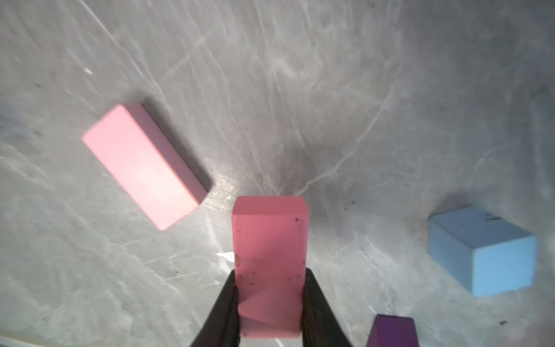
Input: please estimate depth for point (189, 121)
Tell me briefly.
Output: Close to 4.3 in.
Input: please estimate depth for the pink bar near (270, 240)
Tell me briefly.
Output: Close to 3.0 in.
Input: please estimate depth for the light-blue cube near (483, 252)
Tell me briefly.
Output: Close to 3.8 in.
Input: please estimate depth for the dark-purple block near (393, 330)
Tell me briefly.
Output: Close to 5.5 in.
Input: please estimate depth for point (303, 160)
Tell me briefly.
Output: Close to 4.5 in.
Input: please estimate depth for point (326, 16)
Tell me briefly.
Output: Close to 3.8 in.
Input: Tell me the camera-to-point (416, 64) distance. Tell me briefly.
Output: Maybe 4.0 in.
